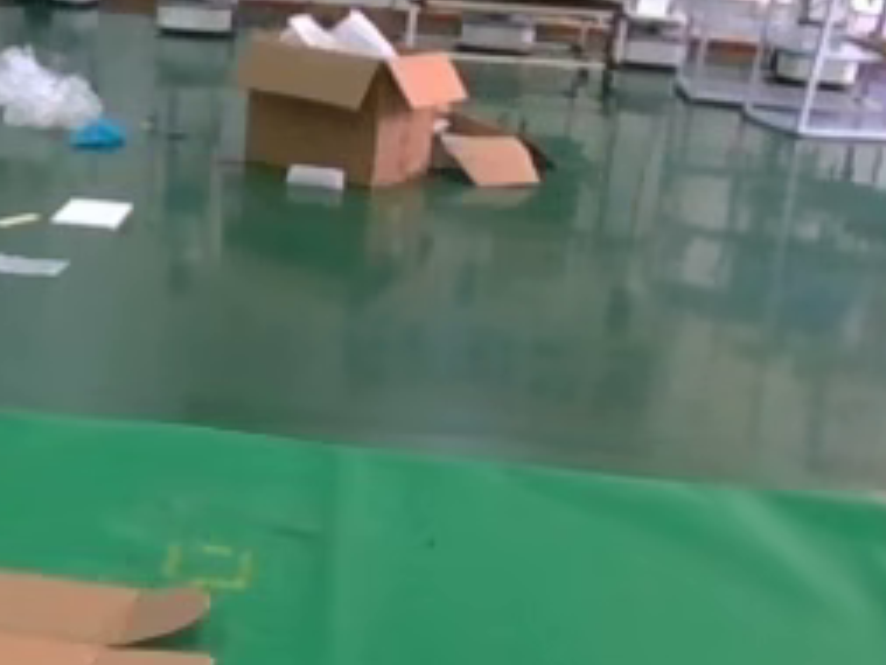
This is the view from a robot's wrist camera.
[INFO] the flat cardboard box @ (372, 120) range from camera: 405.2 centimetres
